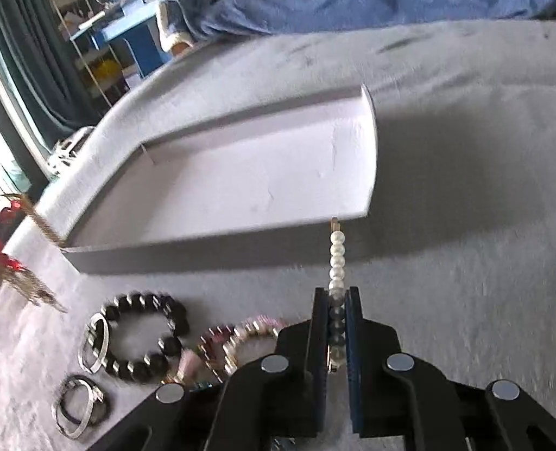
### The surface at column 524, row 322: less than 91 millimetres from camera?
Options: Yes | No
No

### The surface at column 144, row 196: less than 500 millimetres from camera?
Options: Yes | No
Yes

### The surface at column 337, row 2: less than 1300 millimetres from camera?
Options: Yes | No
Yes

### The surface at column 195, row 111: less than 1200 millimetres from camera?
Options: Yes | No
Yes

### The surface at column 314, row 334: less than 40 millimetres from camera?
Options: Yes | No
No

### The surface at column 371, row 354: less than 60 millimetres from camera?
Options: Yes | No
No

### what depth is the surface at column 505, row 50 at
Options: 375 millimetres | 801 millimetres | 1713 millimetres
375 millimetres

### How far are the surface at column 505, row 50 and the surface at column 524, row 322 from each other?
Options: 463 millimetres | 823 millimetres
463 millimetres

